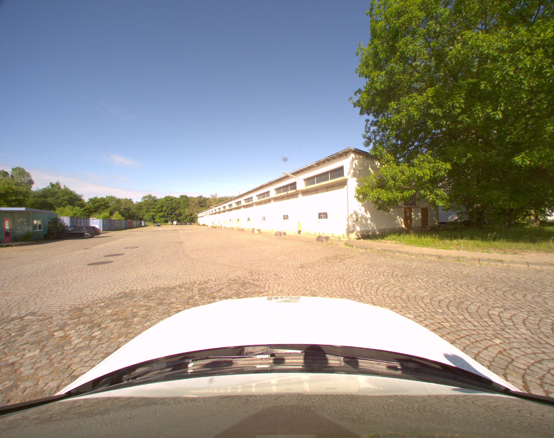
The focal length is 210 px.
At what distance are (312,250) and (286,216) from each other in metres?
11.5

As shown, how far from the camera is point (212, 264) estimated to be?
7.53 meters

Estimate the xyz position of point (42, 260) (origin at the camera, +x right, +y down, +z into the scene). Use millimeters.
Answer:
(-11394, 1999, 9894)

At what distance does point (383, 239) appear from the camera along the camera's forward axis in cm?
1148

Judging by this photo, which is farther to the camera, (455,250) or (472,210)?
(472,210)

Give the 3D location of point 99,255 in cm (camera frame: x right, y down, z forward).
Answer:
(-940, 191, 1074)

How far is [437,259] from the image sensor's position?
24.1 ft

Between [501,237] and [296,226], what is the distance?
13174mm

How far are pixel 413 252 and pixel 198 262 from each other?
27.8 feet

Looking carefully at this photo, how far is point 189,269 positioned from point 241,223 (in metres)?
29.1

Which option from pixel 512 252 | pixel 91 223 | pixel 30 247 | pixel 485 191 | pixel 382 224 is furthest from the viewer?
pixel 91 223

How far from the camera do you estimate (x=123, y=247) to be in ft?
44.6

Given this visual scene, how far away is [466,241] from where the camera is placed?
29.1 feet

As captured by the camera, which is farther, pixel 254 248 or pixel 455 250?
pixel 254 248

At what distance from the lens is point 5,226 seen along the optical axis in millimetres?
17396

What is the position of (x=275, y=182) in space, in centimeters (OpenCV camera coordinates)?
(-61, -385, 2288)

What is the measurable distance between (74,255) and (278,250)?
35.8 ft

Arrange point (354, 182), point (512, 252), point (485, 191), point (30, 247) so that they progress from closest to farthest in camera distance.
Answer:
point (512, 252)
point (485, 191)
point (354, 182)
point (30, 247)

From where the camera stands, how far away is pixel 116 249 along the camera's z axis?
13.1 meters

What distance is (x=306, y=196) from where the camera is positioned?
58.7ft

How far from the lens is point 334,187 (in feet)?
48.3

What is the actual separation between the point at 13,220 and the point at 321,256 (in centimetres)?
2724

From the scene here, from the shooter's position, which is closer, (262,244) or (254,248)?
(254,248)
